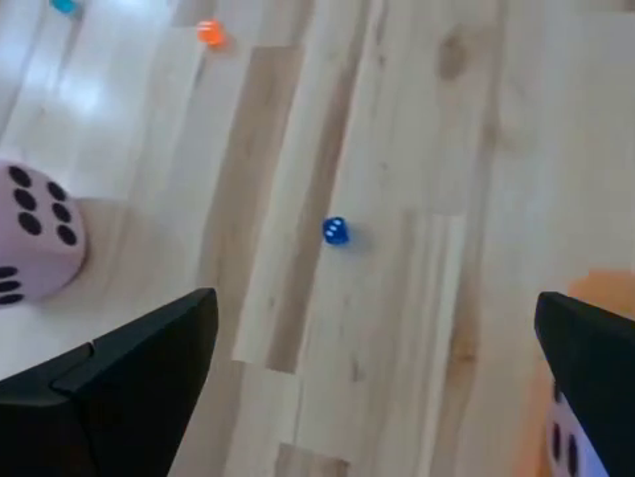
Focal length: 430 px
(1) Camera-wise, the spot at pixel (344, 318) or the spot at pixel (249, 107), which is closer? Return JSON.
Solution: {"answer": "spot at pixel (344, 318)"}
(2) Is the spot at pixel (25, 384) or is the spot at pixel (385, 289) the farther one from the camera? Return JSON.
Solution: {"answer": "spot at pixel (385, 289)"}
(3) Estimate the distance from the camera to the spot at pixel (463, 187). (in inches) A rough figure will do. Return JSON.
Solution: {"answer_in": 11}
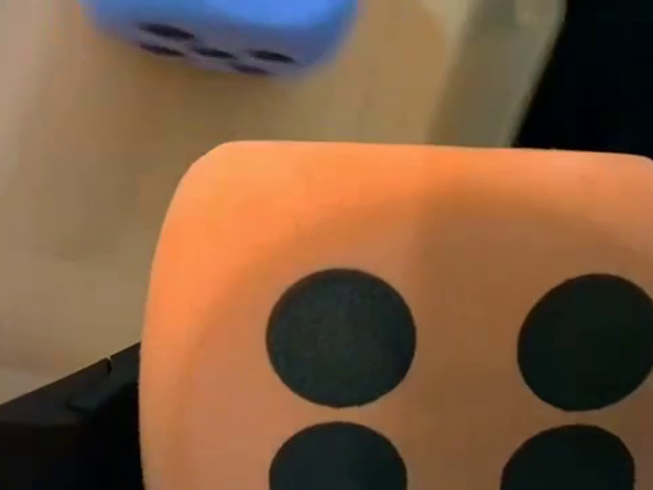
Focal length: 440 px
(4) Camera-wise, the spot at pixel (169, 86) or the spot at pixel (102, 365), which is closer? Return JSON.
Solution: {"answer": "spot at pixel (102, 365)"}
(5) Is the spot at pixel (153, 147) or is the spot at pixel (392, 64) the farther one from the camera? Return JSON.
Solution: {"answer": "spot at pixel (392, 64)"}
(6) Estimate the distance from the camera to the spot at pixel (378, 53). (in inches) A rough figure will do. Return JSON.
Solution: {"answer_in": 9}
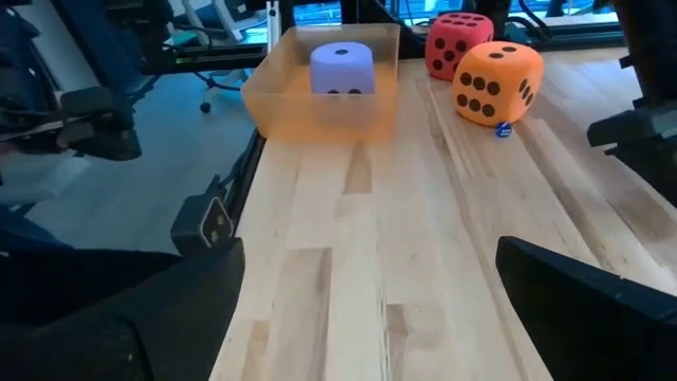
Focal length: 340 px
(7) Camera-wise, the spot at pixel (101, 206) or the spot at pixel (284, 52), which is closer? Return JSON.
Solution: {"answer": "spot at pixel (284, 52)"}
(8) Is the spot at pixel (589, 43) or is the spot at pixel (295, 149) the farther one from the camera? Return JSON.
Solution: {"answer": "spot at pixel (589, 43)"}
(9) Estimate the distance from the camera to the spot at pixel (280, 268). (in inches) A rough figure will do. Return JSON.
Solution: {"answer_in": 12}
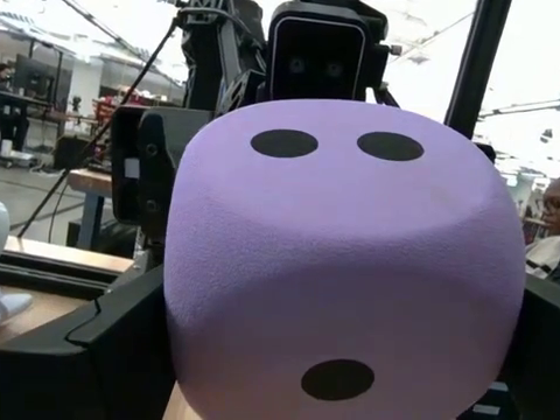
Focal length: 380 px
(10) Is the spot at pixel (72, 39) or is the spot at pixel (330, 194) the farther one from the camera? Return JSON.
Solution: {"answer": "spot at pixel (72, 39)"}
(11) Estimate the distance from the camera to the spot at pixel (516, 312). (in inches) A rough figure will do. Return JSON.
Solution: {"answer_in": 3}
